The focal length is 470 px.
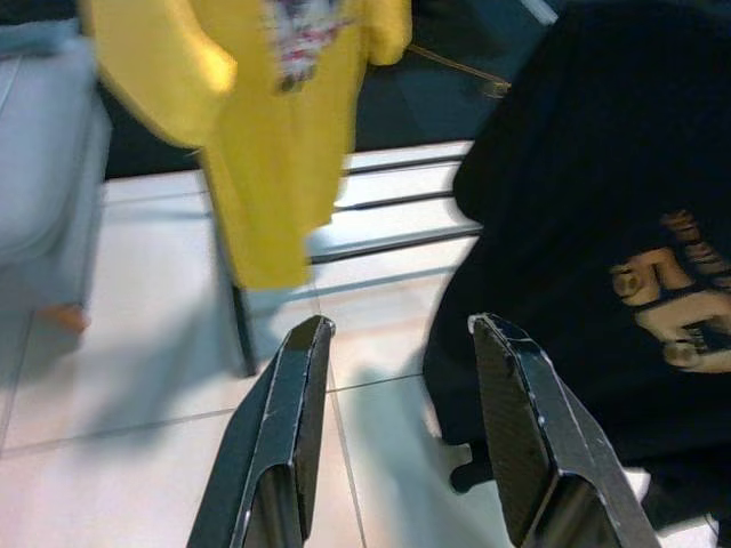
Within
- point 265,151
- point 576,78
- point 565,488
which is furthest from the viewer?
point 265,151

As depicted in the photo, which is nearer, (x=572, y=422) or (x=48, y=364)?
(x=572, y=422)

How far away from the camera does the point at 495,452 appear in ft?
0.298

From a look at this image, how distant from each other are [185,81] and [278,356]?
35.0 centimetres

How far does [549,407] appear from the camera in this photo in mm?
76

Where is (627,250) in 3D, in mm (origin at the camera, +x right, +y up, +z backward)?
(205, 17, -364)

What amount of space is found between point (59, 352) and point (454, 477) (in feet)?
2.465

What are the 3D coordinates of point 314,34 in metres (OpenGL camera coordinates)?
(-0.060, 0.262, -0.507)

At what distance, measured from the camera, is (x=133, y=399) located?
81.8 cm

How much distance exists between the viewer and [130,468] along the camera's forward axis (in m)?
0.759

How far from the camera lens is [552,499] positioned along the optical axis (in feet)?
0.229

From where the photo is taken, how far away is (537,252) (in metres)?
0.423

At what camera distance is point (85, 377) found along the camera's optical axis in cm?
83.5

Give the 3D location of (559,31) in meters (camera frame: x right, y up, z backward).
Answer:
(0.143, 0.182, -0.346)

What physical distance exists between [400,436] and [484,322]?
76.2cm

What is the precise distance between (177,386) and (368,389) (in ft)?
1.136

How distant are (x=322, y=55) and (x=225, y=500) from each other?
0.555 metres

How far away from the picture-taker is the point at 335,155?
697mm

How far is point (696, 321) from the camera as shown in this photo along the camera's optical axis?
34.6 centimetres

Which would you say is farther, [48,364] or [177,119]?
[48,364]

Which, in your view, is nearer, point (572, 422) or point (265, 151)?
point (572, 422)

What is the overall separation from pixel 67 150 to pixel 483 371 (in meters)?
0.853

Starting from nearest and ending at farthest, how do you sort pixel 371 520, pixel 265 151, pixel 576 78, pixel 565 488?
pixel 565 488, pixel 576 78, pixel 265 151, pixel 371 520
